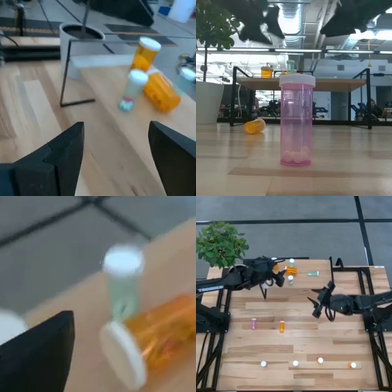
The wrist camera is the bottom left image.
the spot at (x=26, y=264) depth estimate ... 1.714 m.
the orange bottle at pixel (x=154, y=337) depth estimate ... 0.195 m.
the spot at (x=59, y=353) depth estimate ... 0.094 m.
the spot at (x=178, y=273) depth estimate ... 0.278 m.
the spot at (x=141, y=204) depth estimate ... 2.040 m.
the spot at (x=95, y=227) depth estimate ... 1.903 m.
